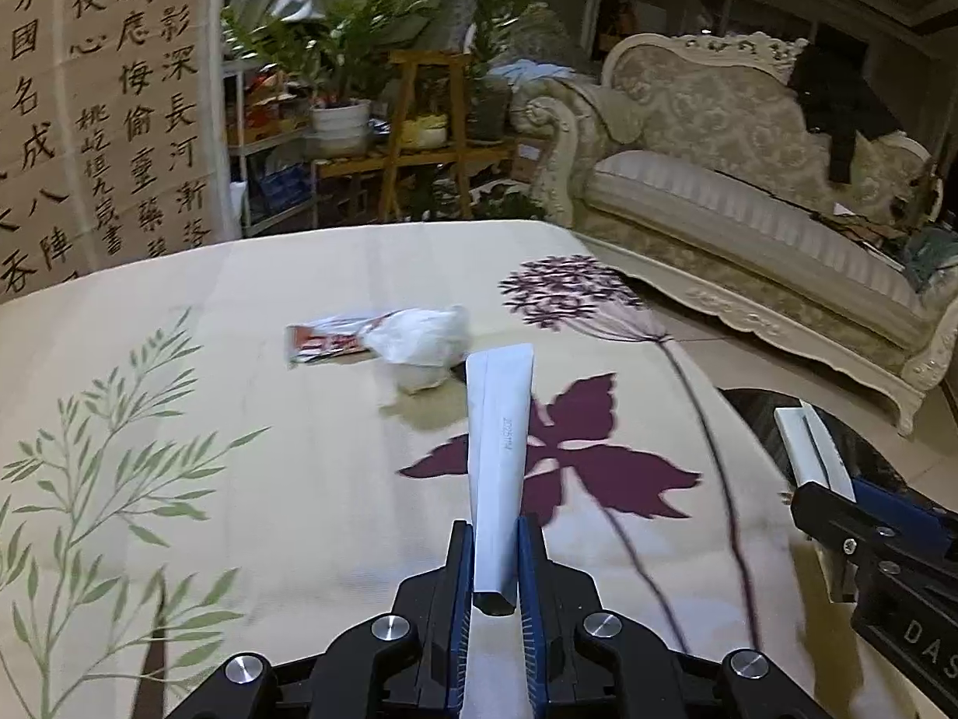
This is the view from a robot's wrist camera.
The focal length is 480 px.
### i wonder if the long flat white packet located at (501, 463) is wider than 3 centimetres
no

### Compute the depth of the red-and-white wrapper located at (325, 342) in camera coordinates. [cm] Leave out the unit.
25

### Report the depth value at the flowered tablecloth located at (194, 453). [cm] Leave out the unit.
20

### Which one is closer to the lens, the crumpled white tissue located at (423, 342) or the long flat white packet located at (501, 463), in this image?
long flat white packet

